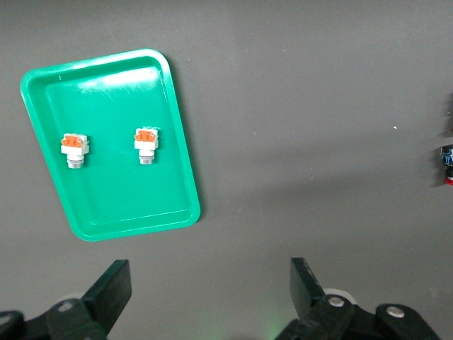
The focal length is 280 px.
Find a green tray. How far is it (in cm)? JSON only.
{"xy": [101, 98], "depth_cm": 50.2}
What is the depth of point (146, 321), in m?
0.641
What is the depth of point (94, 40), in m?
0.475
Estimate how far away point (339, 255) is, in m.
0.590
